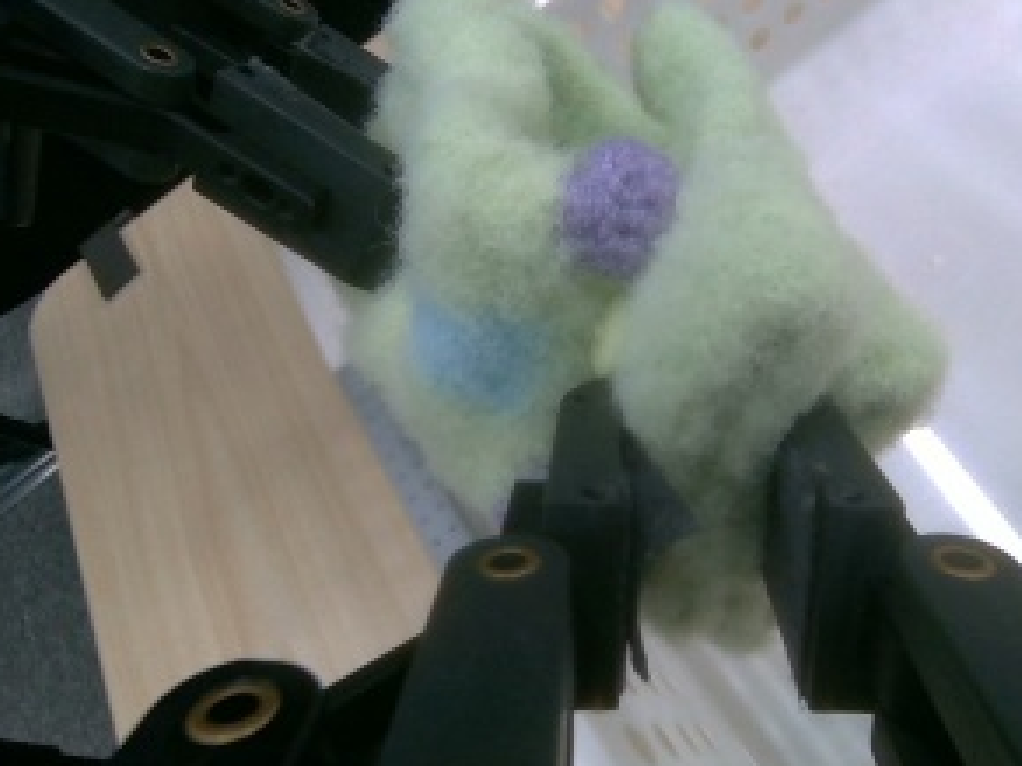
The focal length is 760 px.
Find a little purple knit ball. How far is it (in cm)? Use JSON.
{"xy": [621, 180], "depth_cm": 8.8}
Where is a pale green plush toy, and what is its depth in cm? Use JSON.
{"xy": [628, 250], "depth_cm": 8.9}
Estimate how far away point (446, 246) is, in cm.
8.6
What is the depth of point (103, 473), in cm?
30.8
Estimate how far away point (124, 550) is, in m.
0.29
